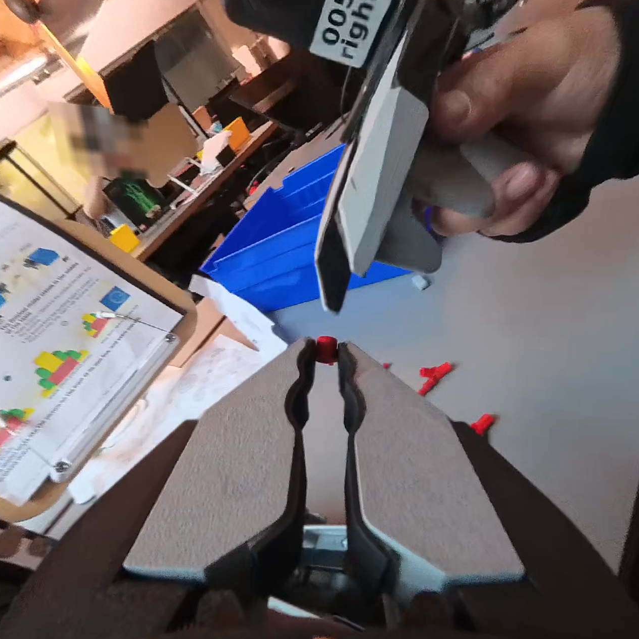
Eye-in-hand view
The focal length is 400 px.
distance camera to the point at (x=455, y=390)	0.289 meters
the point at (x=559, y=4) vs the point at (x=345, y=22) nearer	the point at (x=345, y=22)
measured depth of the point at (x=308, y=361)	0.124 meters
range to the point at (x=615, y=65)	0.188 meters
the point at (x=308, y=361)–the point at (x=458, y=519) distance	0.068 meters
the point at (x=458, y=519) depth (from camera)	0.067 meters
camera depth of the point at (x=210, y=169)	2.226 meters
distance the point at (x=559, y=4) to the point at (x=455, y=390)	0.525 meters
